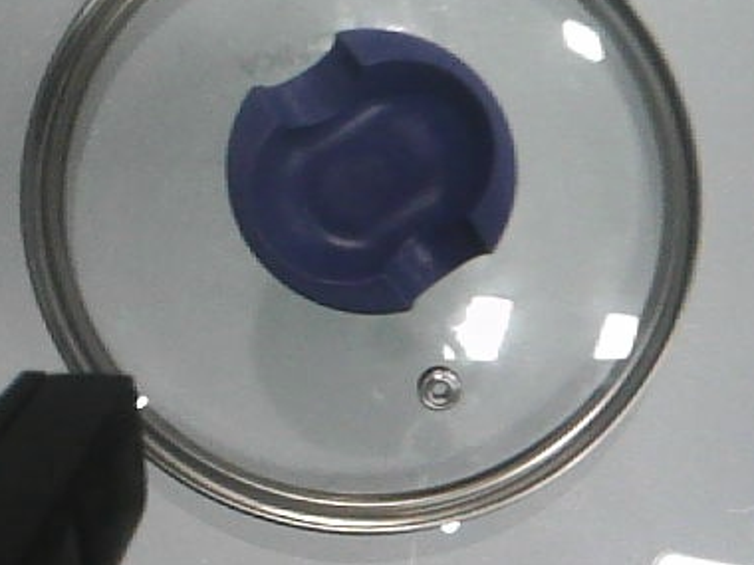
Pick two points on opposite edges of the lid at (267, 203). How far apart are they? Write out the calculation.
Physical size ≈ 17.5 cm
Edges: (22, 203), (695, 203)
Apparent size = 695 − 22 = 673 px
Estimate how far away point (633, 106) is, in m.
0.271
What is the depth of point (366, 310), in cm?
19.8
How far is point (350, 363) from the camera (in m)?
0.258
